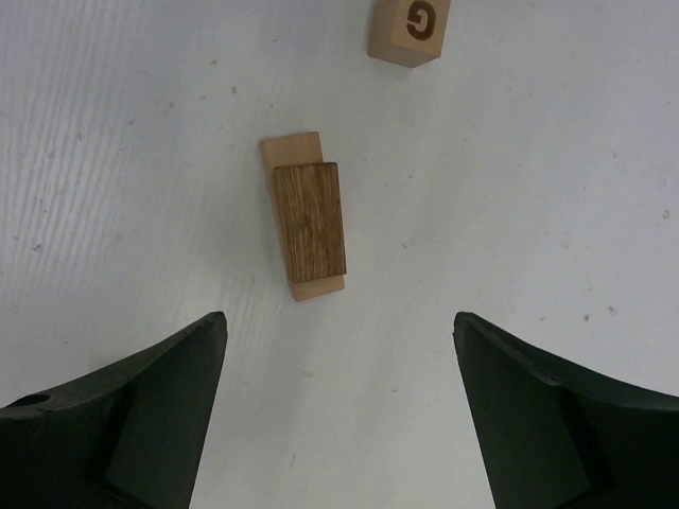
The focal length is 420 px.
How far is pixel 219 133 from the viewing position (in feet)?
0.703

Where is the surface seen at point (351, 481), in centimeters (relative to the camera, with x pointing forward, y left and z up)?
(28.9, -0.3, -15.4)

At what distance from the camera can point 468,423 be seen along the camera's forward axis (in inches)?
12.40

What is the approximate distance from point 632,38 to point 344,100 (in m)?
0.227

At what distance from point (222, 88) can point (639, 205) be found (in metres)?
0.325

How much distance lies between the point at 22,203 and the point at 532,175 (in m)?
0.298

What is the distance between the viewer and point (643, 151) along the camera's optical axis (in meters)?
0.322

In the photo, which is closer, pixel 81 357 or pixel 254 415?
pixel 81 357

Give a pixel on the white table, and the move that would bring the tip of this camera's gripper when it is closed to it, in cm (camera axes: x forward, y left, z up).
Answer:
(552, 191), offset (14.9, -14.8, 6.8)

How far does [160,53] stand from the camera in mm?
198

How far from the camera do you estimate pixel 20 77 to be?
18.1 centimetres

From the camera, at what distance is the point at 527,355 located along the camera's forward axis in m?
0.099

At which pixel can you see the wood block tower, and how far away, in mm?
[305,218], 213 mm

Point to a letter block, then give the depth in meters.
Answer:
[410,29], 0.212 meters

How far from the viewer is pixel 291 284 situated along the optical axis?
24.0cm

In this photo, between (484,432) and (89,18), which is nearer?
(484,432)

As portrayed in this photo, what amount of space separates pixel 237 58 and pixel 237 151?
1.80 inches

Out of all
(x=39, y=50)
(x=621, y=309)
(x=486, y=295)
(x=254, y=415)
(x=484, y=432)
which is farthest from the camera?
(x=621, y=309)

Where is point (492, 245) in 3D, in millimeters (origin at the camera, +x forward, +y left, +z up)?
(290, -101, 11)

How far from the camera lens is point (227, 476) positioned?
255 mm
